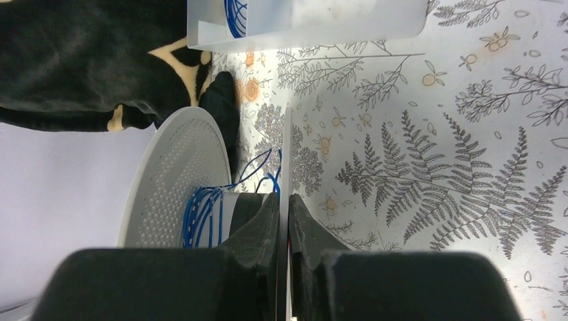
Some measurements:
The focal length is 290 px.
Query: distance pixel (424, 194) and pixel (17, 187)
1. 81.9 cm 2. 43.1 cm
Result: 1
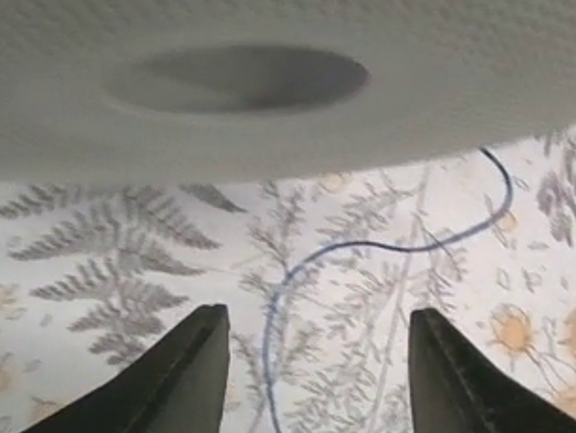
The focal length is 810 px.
Query: distance pixel (271, 157) and pixel (323, 140)
Result: 2.2 cm.
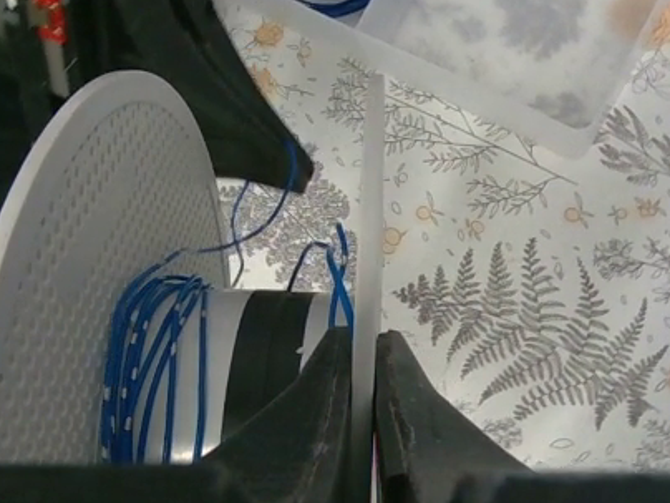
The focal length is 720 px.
Query: distance pixel (544, 450) and pixel (388, 253)
1. 14.8 cm 2. 28.0 cm
Result: 1
